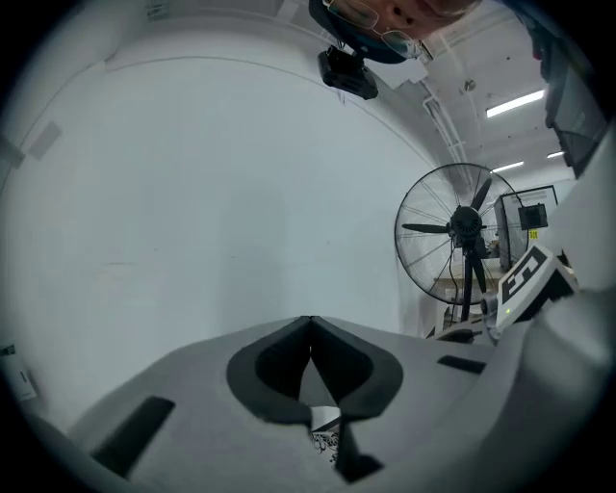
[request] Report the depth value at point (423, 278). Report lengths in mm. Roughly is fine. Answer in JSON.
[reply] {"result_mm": 736}
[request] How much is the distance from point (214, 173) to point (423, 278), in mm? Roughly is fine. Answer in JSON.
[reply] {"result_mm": 1154}
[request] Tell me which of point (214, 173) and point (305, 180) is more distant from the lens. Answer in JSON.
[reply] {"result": "point (305, 180)"}
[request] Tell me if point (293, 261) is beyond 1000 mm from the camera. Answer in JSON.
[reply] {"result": false}
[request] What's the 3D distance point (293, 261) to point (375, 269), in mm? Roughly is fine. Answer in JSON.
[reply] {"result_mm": 473}
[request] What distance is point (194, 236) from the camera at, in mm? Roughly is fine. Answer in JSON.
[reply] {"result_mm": 368}
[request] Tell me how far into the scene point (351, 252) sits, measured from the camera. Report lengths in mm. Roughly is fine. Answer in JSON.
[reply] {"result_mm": 654}
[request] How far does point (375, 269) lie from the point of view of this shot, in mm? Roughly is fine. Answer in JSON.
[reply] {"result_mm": 730}
